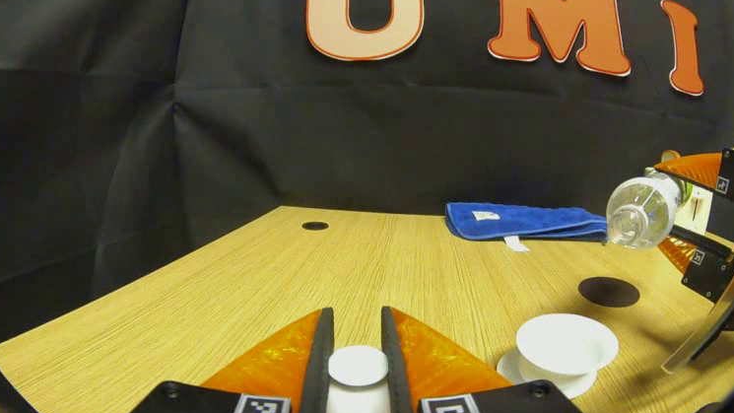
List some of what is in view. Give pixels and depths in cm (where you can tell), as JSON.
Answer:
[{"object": "round dark coaster", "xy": [609, 292], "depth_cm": 33.9}, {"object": "water bottle", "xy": [639, 214]}, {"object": "folded blue towel", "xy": [523, 221], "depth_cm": 61.5}, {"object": "wooden table", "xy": [216, 292], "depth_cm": 35.4}, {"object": "white teacup lid", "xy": [356, 376], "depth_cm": 9.7}]

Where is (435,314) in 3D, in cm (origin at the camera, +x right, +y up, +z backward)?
(8.2, -14.7, -34.9)

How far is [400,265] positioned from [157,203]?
0.54m

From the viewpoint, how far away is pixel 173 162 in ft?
2.08

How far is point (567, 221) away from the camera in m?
0.57

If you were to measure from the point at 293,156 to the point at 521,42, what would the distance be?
61.9cm

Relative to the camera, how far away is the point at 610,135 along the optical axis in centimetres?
56.8

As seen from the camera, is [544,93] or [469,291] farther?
[544,93]

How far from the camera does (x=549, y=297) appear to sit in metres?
0.36

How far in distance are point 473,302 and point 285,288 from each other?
0.800 feet

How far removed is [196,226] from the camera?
0.72 metres

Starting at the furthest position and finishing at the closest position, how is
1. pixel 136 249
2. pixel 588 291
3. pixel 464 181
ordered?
pixel 464 181, pixel 136 249, pixel 588 291

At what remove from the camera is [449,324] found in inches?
12.86

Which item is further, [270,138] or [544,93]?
[270,138]

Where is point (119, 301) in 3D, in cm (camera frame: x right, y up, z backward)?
(-28.8, -13.7, -27.3)

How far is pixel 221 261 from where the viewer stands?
448 mm

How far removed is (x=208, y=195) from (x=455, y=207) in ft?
1.96

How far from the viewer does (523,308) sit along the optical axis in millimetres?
347
